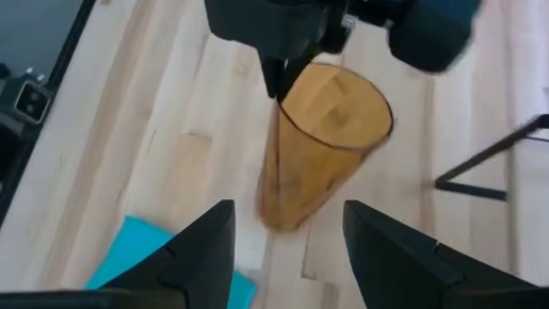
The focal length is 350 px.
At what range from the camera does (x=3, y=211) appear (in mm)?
412

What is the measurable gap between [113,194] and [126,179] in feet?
0.075

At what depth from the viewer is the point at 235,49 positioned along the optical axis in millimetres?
477

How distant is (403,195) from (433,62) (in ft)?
0.827

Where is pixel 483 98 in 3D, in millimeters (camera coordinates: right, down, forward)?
(262, -70, 441)

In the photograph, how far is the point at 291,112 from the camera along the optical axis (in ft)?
0.963

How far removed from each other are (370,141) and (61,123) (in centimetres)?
40.0

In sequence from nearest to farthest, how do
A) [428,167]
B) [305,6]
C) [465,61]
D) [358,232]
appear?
[358,232]
[305,6]
[428,167]
[465,61]

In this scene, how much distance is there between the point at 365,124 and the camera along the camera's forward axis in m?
0.278

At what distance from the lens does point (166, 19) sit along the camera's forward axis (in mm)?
498

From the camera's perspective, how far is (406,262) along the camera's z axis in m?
0.073

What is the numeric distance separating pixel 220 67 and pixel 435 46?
337 mm

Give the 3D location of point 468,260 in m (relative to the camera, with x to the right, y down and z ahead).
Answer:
(0.040, 0.022, 0.071)

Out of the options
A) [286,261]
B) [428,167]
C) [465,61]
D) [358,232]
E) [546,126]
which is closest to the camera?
[358,232]

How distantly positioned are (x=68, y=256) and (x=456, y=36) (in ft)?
1.418

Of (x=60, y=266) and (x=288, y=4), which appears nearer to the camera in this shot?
(x=288, y=4)

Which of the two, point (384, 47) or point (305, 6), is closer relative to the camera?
point (305, 6)

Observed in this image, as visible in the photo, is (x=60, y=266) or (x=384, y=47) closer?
(x=60, y=266)

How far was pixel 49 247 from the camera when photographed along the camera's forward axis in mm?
397

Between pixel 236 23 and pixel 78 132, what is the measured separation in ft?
1.245

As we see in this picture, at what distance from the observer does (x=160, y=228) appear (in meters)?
0.389

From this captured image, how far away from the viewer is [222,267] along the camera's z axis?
0.082 m

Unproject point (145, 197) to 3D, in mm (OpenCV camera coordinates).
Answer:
(-155, 52, 413)
